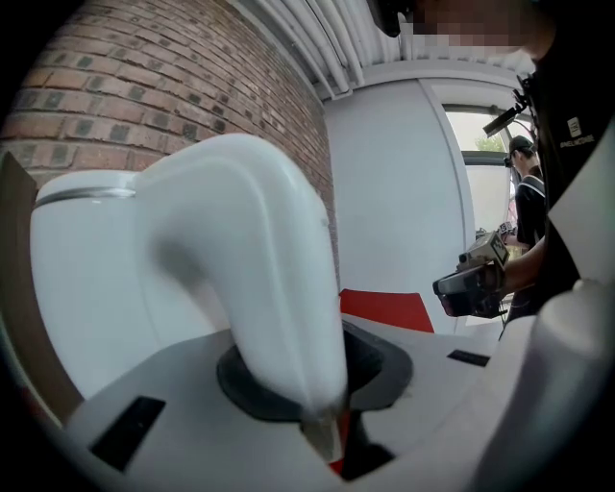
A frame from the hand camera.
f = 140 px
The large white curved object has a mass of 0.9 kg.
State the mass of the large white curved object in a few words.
0.9 kg
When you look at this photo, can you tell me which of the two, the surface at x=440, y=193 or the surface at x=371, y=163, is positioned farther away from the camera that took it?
Probably the surface at x=371, y=163.
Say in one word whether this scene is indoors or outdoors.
Indoors
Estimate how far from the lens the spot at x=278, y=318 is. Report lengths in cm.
It's about 5.7 centimetres away.
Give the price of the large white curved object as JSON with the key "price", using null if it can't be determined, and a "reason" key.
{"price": null, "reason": "The photo does not show what the object cost."}
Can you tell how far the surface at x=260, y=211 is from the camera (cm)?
Close to 5.8 centimetres.
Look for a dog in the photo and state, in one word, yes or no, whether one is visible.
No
